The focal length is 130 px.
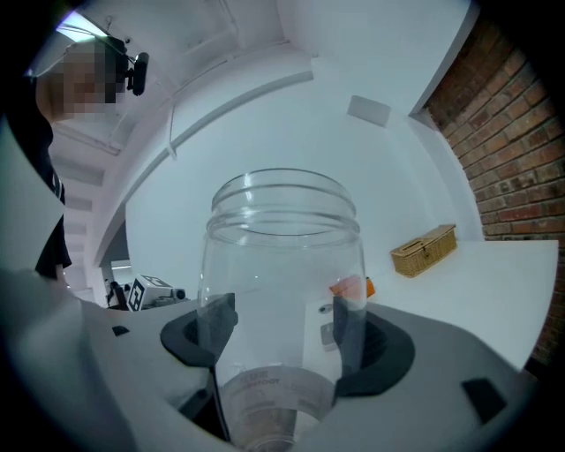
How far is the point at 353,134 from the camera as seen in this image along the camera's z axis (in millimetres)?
587

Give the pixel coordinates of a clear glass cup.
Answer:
(285, 300)

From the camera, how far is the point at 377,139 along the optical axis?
1.829 ft

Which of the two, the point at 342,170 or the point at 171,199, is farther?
the point at 171,199

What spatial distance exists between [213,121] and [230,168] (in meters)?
0.523

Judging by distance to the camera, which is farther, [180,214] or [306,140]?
[180,214]

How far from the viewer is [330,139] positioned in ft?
2.006

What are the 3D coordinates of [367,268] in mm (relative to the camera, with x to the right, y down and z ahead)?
(386, 186, 537)

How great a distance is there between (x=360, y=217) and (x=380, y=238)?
13.6 centimetres

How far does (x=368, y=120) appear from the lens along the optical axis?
1.830ft

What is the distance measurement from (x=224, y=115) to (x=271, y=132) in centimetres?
47.5

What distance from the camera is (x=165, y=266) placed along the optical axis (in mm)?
791

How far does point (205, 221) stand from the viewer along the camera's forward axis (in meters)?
0.726

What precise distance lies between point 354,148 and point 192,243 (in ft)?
3.542

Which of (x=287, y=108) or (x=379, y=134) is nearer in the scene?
(x=379, y=134)

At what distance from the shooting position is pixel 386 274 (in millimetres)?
503

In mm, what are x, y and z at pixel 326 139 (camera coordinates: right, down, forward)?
(230, -476, 616)

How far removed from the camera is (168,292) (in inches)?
7.44
